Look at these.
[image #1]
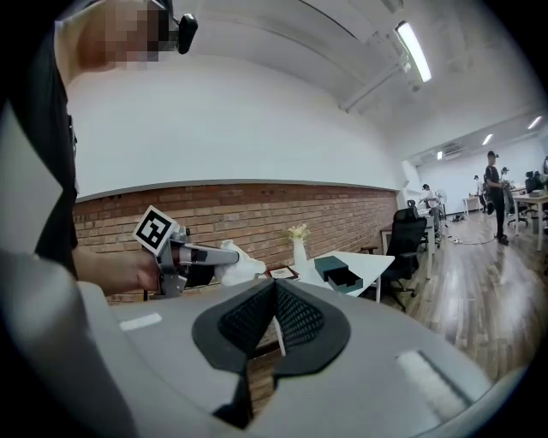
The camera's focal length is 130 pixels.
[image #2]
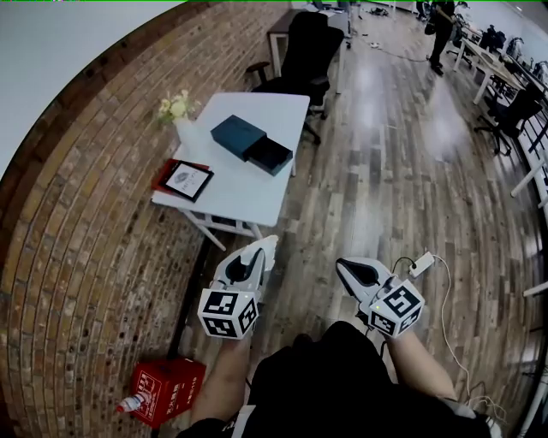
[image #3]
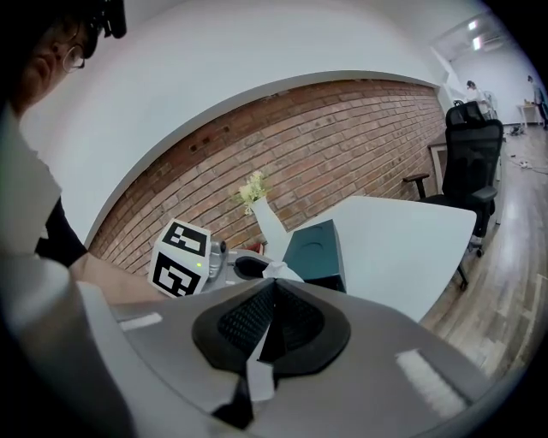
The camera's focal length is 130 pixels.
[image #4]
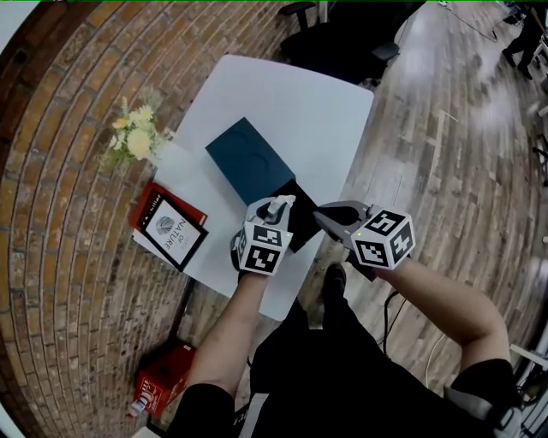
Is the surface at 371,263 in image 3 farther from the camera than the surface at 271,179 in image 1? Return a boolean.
False
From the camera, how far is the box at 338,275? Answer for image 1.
636 mm.
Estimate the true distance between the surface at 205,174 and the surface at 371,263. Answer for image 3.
742 mm.
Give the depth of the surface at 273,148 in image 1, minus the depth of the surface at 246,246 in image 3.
266 mm.
